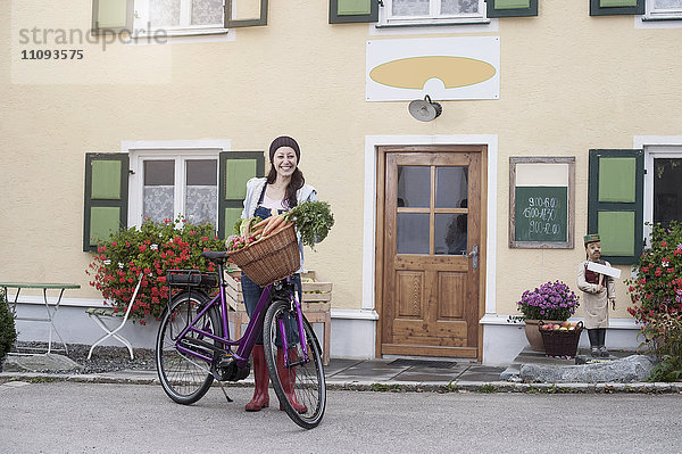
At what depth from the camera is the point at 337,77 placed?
29.5 feet

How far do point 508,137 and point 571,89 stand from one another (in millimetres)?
749

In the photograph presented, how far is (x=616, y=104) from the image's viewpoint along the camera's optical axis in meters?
8.39

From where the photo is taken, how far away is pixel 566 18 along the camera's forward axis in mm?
8492

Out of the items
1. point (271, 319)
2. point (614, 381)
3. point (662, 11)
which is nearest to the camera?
point (271, 319)

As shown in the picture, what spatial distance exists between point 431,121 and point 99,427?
189 inches

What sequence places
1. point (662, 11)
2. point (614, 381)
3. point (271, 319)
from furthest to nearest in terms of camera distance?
point (662, 11) > point (614, 381) > point (271, 319)

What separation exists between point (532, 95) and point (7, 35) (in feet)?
19.3

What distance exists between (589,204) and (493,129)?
3.84 ft

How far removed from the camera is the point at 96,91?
9.66m

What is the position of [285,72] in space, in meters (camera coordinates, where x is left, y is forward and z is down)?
(0.58, 9.14, -1.62)

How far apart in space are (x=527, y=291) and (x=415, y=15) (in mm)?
3025

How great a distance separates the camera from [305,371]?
5121mm

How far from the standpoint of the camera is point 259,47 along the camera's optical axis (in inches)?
363

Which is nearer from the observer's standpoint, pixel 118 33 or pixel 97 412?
pixel 97 412

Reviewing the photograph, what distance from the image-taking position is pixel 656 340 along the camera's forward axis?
7754mm

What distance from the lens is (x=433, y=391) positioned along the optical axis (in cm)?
673

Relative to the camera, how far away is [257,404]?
556cm

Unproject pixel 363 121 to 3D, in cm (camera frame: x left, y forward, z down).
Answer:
(-23, 890, -108)

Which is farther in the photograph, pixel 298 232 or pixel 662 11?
pixel 662 11

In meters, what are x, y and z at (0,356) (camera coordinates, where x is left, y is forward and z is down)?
(2.84, 7.29, 1.08)

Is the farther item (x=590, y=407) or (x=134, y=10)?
(x=134, y=10)

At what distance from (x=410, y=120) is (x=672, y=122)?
2.49 meters
